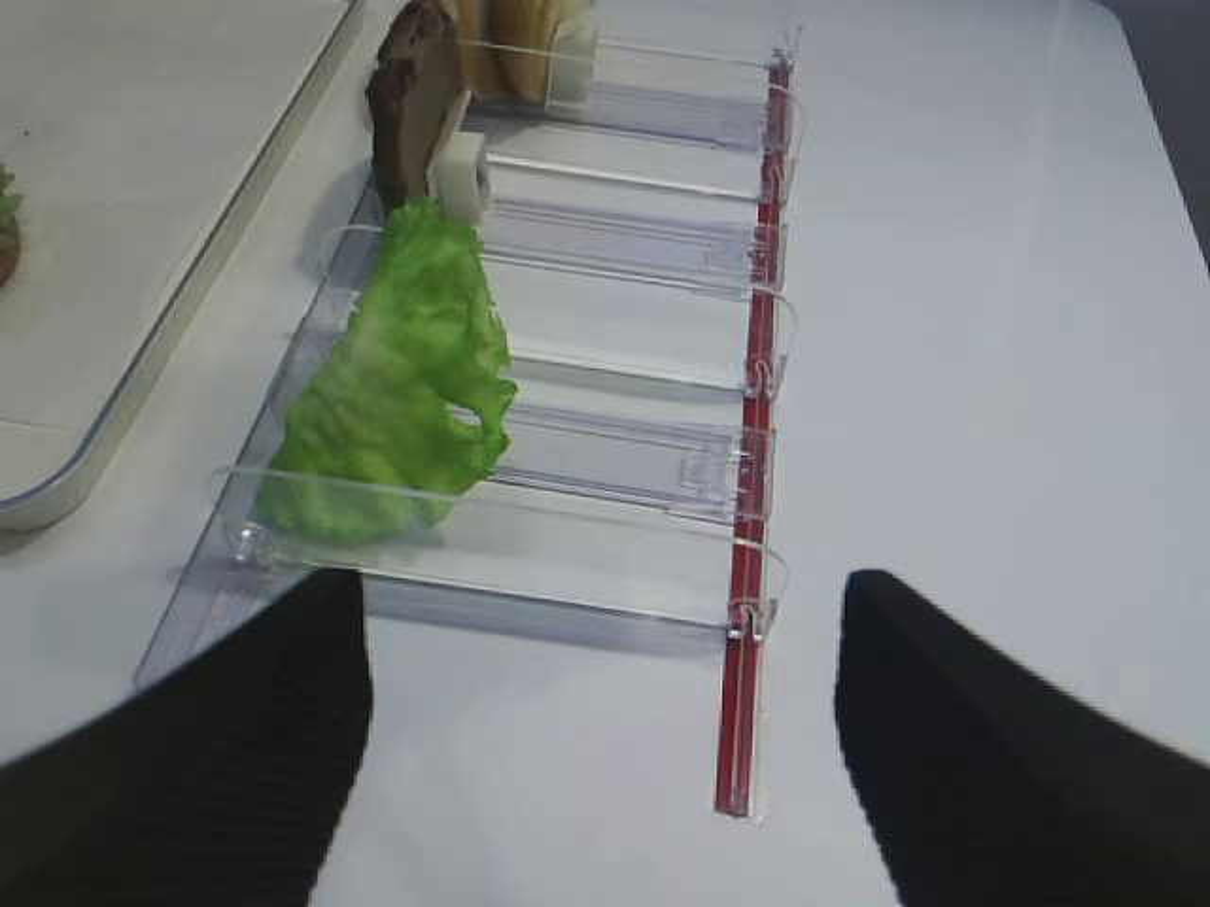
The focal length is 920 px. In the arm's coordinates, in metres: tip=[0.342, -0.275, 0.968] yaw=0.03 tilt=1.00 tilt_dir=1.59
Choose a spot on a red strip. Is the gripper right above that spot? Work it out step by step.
Red strip: pixel (742, 671)
Where the gripper would land: (585, 865)
Gap right in the image ≈ 0.049 m
Gap up in the image ≈ 0.057 m
Image right, in the arm's axes = (cos(yaw), sin(yaw)) = (cos(0.03), sin(0.03)) = (1.000, 0.030)
Image up, in the arm's axes = (-sin(yaw), cos(yaw)) = (-0.030, 1.000)
Move = gap right · image right + gap up · image up = 0.049 · (1.000, 0.030) + 0.057 · (-0.030, 1.000) = (0.047, 0.058) m
Goal = tip + move = (0.342, -0.275) + (0.047, 0.058) = (0.389, -0.217) m
Distance to move = √(0.047² + 0.058²) = 0.075 m
Lined up (within 0.02 m)? 0.075 ≥ 0.02, so no
